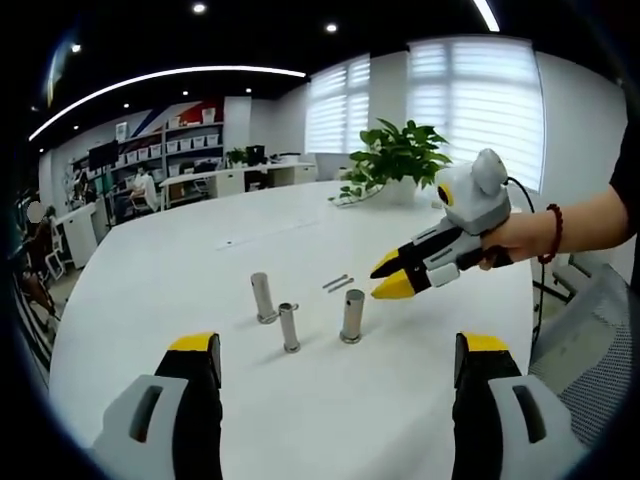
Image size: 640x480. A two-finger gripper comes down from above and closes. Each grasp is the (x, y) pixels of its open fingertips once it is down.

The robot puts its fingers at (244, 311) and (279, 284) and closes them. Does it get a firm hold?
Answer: Yes

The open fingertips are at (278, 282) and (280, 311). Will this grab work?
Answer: No

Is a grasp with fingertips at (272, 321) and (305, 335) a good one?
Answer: Yes

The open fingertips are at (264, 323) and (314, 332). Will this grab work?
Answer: Yes

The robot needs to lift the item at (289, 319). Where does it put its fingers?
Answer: [[271, 331], [305, 327]]

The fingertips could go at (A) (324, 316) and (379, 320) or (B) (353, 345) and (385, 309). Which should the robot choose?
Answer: A

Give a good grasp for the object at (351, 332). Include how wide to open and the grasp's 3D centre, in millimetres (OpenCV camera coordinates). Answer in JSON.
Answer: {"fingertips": [[333, 314], [370, 318]], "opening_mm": 40, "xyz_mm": [22, 79, 219]}

